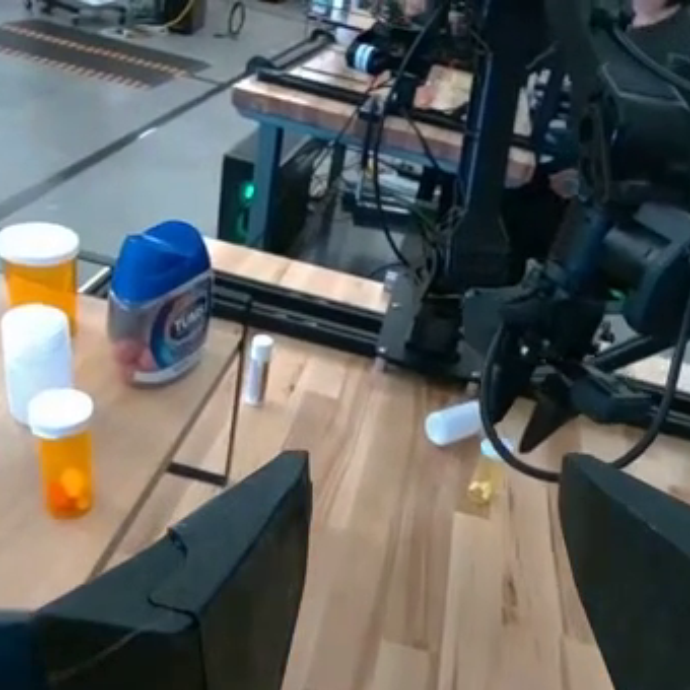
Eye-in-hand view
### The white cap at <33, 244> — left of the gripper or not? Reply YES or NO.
YES

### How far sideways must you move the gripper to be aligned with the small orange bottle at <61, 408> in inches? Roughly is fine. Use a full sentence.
The TCP must translate sideways to align with the small orange bottle at <61, 408>, by 6 in left.

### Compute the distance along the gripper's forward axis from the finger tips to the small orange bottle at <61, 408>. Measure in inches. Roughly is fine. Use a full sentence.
Only counting the approach direction, the small orange bottle at <61, 408> is forward of the fingertip plane by 7 in.

